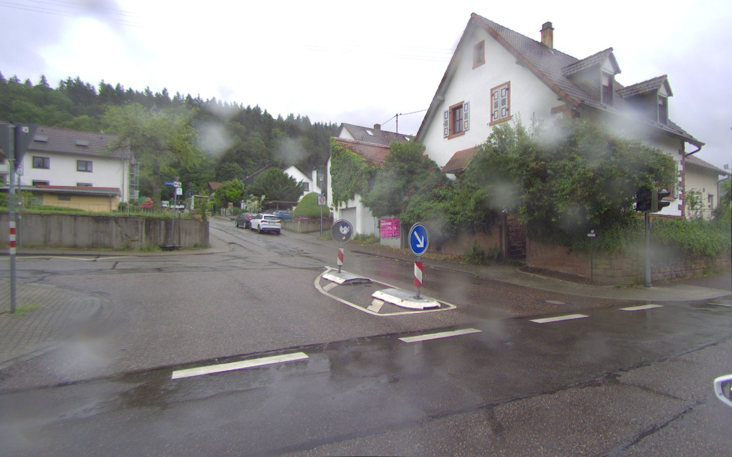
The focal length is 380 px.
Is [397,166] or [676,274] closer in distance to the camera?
[676,274]

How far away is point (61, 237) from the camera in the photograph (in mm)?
14003

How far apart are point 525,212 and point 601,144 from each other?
2891 mm

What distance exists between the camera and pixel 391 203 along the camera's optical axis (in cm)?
2028

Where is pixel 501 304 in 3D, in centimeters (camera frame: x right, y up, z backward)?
(527, -282, -1493)

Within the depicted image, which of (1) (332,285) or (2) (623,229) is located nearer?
(1) (332,285)

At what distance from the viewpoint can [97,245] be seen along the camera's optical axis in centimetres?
1452

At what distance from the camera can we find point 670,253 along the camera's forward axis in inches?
550

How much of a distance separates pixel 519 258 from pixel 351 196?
13492 millimetres

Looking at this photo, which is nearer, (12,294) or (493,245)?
(12,294)

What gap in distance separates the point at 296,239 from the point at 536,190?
18152 mm

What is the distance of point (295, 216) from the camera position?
3166 centimetres

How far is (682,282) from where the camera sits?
40.6ft

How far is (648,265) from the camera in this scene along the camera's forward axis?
1302 centimetres

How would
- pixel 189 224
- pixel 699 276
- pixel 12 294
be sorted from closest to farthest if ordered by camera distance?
pixel 12 294 < pixel 699 276 < pixel 189 224

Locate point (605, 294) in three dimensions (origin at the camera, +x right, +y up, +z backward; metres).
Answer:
(7.44, -1.91, -11.78)

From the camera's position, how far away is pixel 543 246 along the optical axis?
13.5m

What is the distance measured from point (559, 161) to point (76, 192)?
41.2m

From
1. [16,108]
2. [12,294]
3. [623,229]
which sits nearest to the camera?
[16,108]

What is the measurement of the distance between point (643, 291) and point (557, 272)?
2517 millimetres

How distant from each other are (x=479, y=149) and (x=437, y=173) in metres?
5.86

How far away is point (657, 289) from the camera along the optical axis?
10785 mm

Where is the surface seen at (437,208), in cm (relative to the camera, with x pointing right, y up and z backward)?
(313, 102, -1715)
